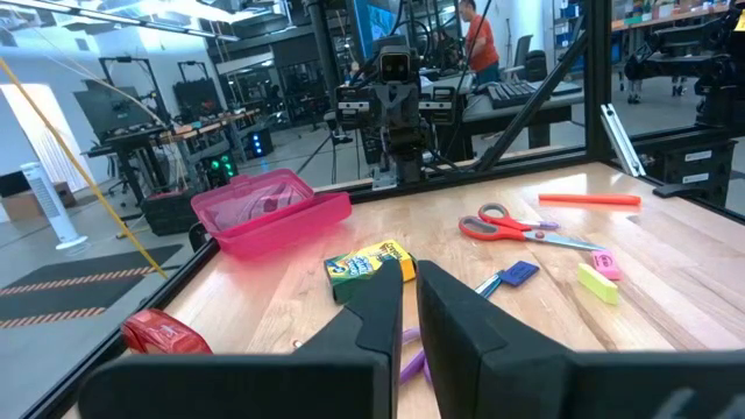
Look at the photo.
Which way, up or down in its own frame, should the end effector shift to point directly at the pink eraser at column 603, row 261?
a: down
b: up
a
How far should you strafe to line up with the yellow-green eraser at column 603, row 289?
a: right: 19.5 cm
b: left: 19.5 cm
a
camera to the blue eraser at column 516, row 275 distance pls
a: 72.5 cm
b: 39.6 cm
b
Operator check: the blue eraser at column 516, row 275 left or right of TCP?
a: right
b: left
a
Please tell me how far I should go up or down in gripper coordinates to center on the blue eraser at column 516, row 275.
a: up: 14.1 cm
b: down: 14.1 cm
b
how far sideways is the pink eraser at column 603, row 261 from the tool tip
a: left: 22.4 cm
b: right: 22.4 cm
b
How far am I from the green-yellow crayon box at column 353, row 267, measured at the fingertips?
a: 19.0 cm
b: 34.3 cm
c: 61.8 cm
b
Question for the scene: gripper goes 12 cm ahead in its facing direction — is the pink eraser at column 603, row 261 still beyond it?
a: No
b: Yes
b
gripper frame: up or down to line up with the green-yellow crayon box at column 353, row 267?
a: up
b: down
b
